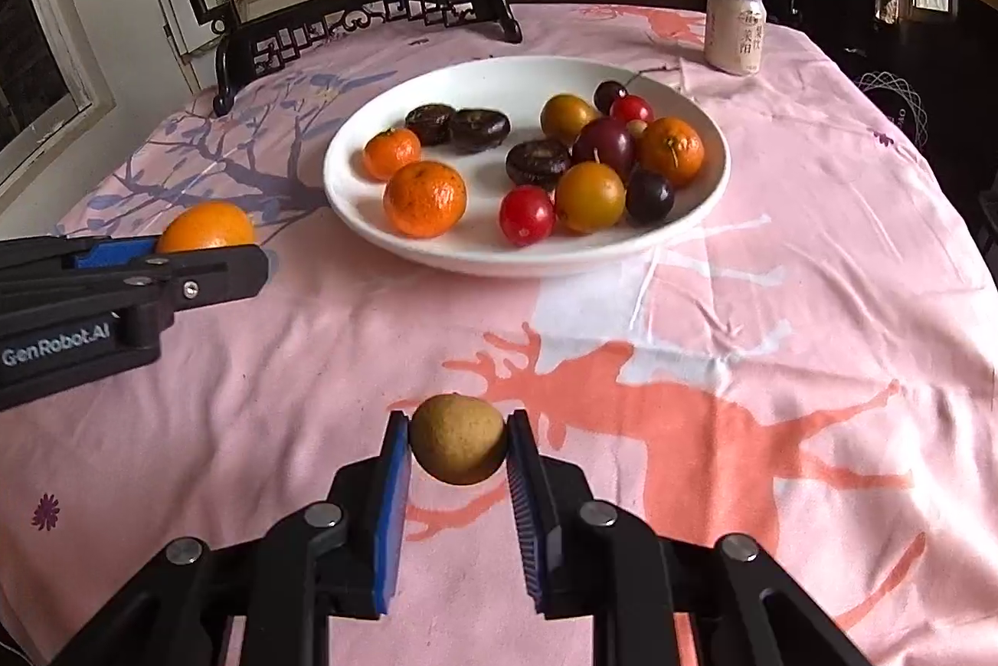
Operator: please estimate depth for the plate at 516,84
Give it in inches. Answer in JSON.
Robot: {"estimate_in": 14.1}
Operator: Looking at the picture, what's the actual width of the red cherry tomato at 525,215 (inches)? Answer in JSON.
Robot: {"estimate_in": 1.1}
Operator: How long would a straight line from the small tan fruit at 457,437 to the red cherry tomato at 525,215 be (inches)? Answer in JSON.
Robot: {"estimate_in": 5.7}
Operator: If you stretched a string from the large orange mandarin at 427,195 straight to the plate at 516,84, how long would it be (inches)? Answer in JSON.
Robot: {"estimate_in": 7.3}
